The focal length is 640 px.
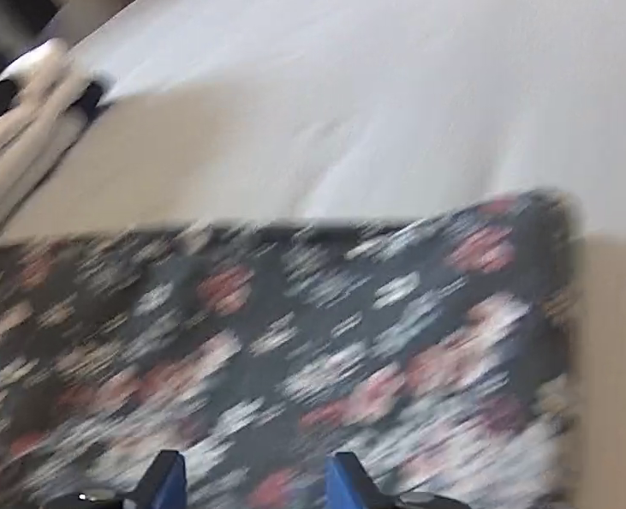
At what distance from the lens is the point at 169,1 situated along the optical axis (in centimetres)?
97.2

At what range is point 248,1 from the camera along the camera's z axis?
79.4 centimetres

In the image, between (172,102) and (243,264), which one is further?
(172,102)

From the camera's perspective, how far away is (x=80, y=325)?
34.3cm

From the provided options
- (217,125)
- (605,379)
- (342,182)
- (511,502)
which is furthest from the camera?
(217,125)

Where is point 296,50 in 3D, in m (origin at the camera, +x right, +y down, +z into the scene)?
(-0.014, -0.198, 0.598)

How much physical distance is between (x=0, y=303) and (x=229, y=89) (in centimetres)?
29.9

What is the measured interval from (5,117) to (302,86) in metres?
0.275

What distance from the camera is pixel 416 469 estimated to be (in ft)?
0.740

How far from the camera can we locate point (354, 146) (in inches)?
16.84

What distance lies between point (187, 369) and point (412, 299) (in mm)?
115

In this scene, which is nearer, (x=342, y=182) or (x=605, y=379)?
(x=605, y=379)

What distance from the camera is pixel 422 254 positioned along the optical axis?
0.317 m

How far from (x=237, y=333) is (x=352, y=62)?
0.307 meters

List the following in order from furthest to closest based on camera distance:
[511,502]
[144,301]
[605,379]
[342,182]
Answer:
[342,182] → [144,301] → [605,379] → [511,502]

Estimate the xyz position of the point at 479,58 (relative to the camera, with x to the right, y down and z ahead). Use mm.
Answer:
(131, -154, 471)

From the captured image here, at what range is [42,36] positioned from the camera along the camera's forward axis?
1785mm

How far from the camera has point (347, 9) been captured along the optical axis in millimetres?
644

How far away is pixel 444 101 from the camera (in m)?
0.437

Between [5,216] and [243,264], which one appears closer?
[243,264]

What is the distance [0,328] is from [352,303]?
0.692 feet

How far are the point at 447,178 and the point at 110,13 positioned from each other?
199.3 cm

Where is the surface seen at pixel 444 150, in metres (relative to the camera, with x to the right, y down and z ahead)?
(0.083, -0.066, 0.394)
